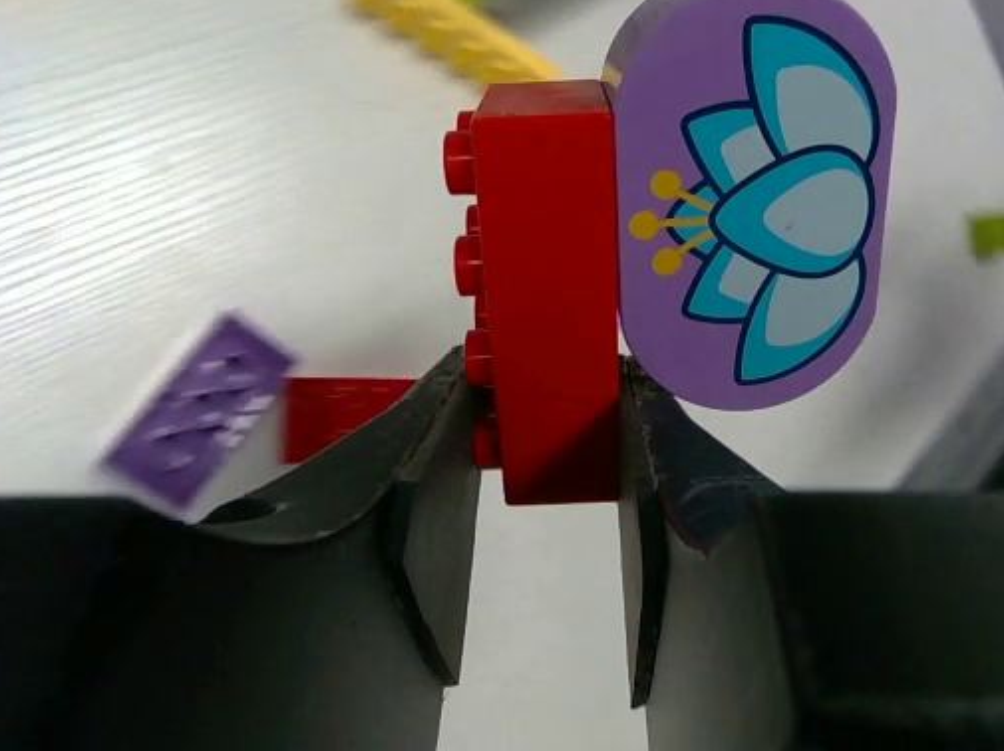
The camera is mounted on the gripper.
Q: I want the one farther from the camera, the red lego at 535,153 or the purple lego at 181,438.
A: the purple lego
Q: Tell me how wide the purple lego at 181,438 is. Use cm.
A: 3.3 cm
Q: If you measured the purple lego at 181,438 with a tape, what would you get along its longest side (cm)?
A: 6.1 cm
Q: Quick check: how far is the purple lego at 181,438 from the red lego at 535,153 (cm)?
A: 21.2 cm
